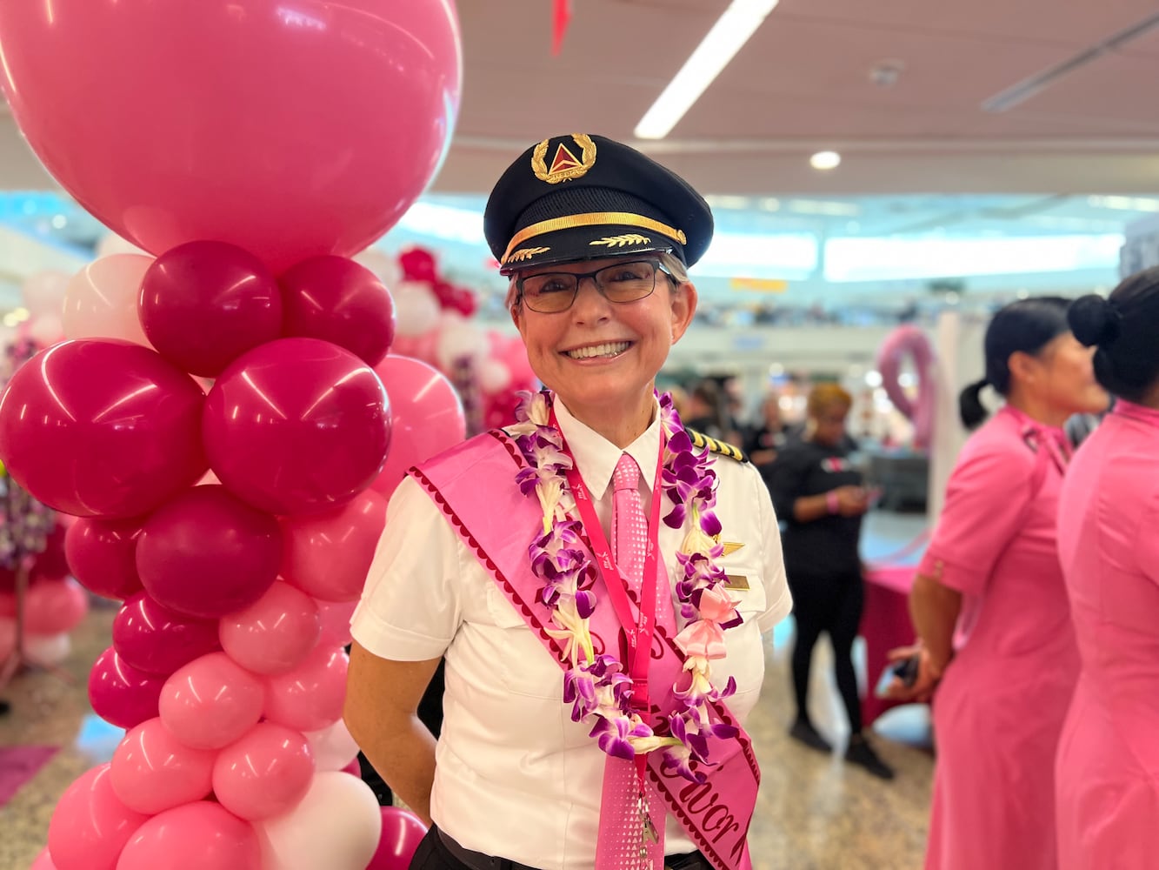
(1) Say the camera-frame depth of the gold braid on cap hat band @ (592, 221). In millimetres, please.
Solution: 884
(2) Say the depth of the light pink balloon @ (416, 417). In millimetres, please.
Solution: 1160
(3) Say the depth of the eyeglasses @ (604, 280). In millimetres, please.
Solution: 908
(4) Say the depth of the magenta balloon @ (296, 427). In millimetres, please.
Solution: 923
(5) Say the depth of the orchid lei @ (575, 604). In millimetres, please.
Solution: 874
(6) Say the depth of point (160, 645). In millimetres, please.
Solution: 1027
